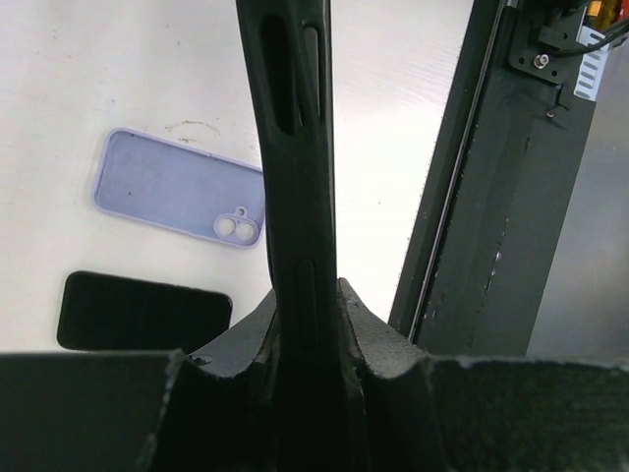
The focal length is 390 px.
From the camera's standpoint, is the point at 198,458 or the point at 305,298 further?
the point at 305,298

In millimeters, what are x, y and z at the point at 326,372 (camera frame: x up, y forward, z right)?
(-26, 74, 2)

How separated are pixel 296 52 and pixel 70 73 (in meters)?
0.356

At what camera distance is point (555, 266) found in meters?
0.409

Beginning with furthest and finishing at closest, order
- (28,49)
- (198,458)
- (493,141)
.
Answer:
(493,141), (28,49), (198,458)

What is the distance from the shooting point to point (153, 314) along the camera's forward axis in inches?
13.41

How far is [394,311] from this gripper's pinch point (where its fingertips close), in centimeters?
25.5

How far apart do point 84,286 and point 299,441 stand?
32.4cm

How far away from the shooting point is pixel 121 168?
33.8cm

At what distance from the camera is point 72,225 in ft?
1.098

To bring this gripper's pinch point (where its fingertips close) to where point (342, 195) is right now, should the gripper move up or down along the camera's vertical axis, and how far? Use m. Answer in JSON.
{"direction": "up", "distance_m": 0.061}

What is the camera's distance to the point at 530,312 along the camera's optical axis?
15.96 inches

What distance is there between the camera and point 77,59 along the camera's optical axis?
33.1cm

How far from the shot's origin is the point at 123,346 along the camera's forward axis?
33.8cm

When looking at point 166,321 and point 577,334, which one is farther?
point 577,334

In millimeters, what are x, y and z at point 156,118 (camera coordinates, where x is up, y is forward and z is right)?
(108, 342, -141)

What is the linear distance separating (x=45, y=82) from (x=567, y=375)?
1.367 feet

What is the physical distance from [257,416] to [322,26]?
0.218 feet

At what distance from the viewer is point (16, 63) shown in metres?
0.324

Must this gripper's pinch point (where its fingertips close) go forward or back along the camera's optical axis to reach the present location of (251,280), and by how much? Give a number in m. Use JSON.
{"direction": "forward", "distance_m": 0.209}

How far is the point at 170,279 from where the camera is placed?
34.8cm

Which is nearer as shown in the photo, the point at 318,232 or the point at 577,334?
the point at 318,232

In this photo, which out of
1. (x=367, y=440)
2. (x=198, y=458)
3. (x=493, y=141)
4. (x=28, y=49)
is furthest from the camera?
(x=493, y=141)

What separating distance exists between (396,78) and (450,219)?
0.489 feet

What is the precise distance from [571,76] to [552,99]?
0.100ft

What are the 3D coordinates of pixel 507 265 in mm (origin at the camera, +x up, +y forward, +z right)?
(-26, 399, 200)

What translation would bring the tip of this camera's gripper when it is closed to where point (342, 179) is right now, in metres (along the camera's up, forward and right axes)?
(0.075, 0.219, 0.026)
